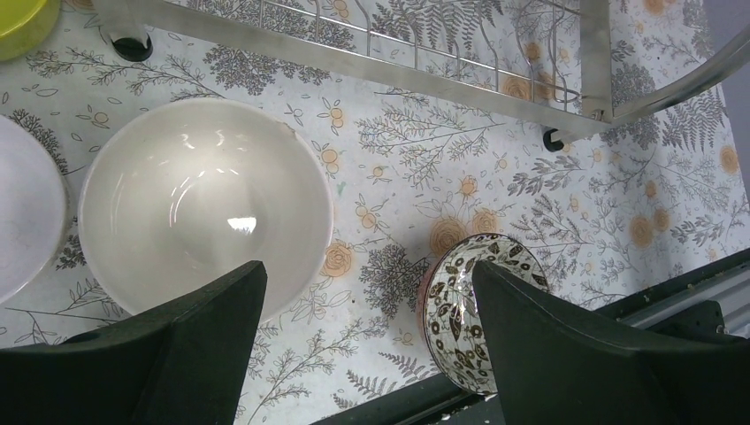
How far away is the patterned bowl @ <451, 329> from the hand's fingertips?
~19.7 centimetres
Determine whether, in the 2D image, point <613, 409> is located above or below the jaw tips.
Below
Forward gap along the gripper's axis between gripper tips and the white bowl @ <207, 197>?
~7.9 centimetres
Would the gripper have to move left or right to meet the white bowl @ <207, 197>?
Left
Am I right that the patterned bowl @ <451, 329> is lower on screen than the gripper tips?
Yes
